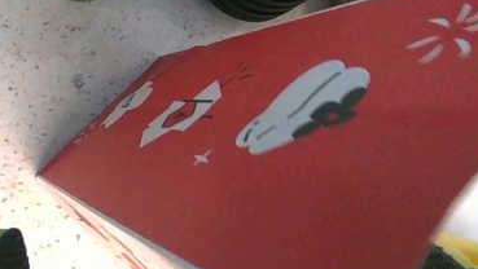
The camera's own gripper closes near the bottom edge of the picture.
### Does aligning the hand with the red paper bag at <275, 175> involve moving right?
yes

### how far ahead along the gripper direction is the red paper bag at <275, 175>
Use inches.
0.9 in

